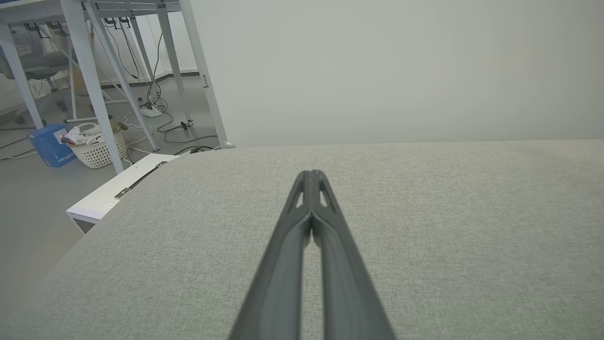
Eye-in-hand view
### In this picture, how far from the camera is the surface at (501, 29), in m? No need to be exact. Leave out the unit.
0.48

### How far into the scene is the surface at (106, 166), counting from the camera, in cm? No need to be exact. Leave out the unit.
123

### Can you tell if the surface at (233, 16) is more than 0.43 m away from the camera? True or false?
True

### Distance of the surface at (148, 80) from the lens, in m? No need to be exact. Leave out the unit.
2.46

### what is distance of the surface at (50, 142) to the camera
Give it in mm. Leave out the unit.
1208

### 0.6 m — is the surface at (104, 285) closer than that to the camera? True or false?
True

